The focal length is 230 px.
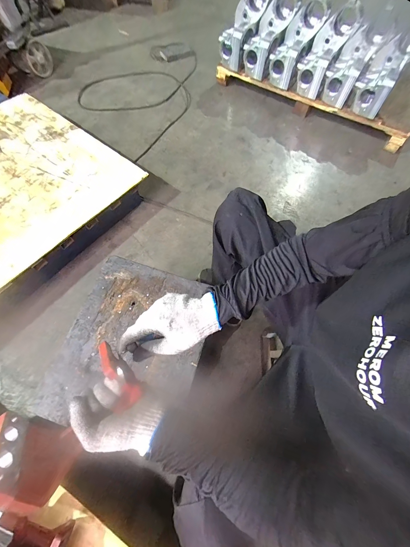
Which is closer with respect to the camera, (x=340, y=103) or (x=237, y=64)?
(x=340, y=103)

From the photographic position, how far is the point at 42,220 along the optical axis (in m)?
0.94

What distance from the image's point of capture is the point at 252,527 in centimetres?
26.8

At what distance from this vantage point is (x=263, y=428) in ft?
1.17

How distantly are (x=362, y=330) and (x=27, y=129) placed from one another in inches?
61.20

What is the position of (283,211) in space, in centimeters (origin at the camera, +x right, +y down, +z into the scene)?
(38.8, -30.2, 114.6)

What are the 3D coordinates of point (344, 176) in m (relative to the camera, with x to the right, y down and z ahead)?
(0.736, -0.505, 1.231)

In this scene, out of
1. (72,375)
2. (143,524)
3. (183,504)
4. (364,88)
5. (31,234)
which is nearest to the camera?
(183,504)

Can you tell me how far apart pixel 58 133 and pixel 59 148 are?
10.5 cm

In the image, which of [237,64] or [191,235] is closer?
[191,235]

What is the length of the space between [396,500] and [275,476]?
0.14 m

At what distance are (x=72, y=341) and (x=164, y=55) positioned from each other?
2061mm

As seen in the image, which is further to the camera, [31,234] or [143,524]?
[31,234]

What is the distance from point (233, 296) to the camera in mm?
371

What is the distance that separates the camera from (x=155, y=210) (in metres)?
1.13

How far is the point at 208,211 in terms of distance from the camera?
3.688ft

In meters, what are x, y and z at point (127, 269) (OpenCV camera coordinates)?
(-0.222, -0.009, 0.690)

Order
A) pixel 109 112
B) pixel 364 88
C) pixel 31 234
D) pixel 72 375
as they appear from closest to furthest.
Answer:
pixel 72 375 < pixel 31 234 < pixel 364 88 < pixel 109 112

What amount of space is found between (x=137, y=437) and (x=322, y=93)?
1684 millimetres

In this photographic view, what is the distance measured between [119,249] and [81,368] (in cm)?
59.7

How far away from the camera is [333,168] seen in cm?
122.7

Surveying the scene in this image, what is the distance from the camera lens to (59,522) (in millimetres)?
534

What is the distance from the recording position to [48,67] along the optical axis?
5.435ft
